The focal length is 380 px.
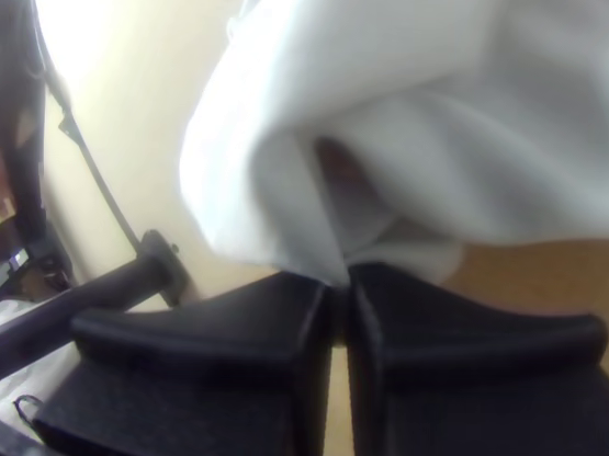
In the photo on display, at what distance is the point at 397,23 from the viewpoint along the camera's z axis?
7.8cm

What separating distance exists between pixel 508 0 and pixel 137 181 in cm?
23.4

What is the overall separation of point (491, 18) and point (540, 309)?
3.83 inches

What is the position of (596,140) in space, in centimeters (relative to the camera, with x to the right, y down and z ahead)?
(7.7, -2.0, 7.6)

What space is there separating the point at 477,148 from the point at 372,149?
0.028 m

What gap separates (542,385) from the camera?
37 millimetres

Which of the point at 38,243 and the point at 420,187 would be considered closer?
the point at 420,187

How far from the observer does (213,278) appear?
22.1 centimetres

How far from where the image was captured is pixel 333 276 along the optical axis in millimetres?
86

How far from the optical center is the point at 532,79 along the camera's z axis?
0.079m

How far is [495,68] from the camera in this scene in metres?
0.082

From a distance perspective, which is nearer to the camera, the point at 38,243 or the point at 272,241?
the point at 272,241

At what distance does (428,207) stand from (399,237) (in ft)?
0.036

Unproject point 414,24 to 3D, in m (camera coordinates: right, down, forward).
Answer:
(0.026, -0.048, 0.078)

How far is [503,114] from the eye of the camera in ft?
0.275

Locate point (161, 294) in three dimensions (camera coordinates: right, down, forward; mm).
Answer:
(-107, 52, 267)

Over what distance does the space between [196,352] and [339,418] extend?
196mm

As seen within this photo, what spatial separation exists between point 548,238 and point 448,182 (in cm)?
4.1

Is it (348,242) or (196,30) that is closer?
(348,242)

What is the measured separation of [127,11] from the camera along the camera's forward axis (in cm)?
18.2

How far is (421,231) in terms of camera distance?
0.100 metres

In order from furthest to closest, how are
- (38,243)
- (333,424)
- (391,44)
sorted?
(38,243), (333,424), (391,44)

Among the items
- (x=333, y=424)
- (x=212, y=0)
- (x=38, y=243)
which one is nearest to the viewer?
(x=212, y=0)
